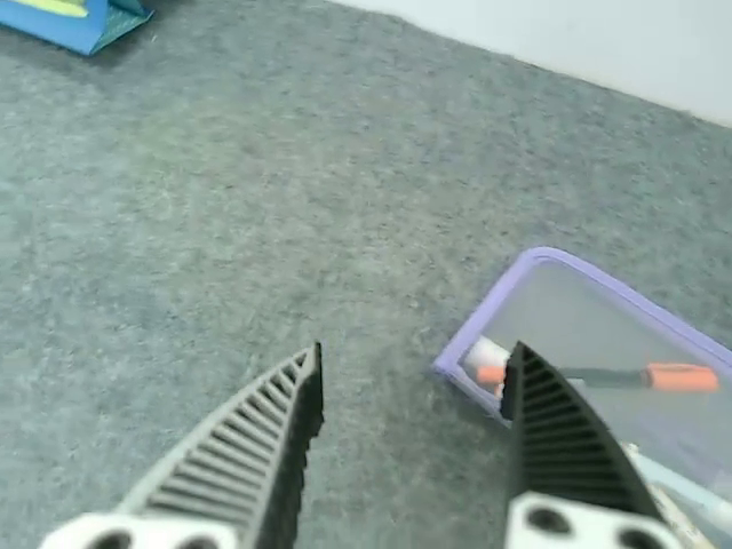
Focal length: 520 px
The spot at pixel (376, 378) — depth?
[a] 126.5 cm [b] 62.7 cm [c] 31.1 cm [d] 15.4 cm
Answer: [c]
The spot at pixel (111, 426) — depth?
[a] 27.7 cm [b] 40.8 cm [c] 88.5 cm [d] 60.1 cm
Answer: [a]
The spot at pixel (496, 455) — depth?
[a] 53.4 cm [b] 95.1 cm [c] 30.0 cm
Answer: [c]
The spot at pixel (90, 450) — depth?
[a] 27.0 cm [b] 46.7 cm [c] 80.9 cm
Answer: [a]
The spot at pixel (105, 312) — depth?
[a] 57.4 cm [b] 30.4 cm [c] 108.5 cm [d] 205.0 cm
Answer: [b]
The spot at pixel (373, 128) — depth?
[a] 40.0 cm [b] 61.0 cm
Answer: [a]
